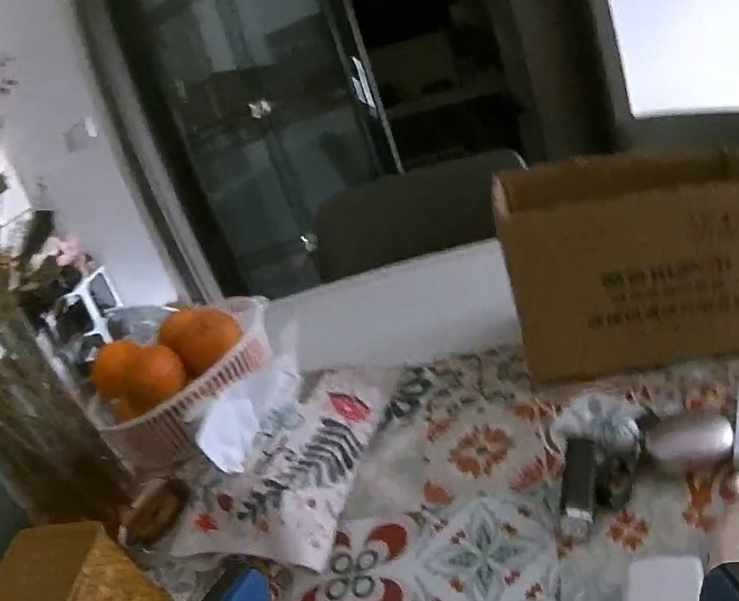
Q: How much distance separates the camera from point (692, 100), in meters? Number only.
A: 1.292
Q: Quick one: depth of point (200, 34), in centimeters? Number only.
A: 156.3
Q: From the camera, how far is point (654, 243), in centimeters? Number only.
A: 33.2
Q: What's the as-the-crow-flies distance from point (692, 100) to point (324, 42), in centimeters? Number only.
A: 113.0
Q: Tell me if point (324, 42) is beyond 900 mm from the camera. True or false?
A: True.
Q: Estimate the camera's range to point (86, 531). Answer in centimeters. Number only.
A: 32.2
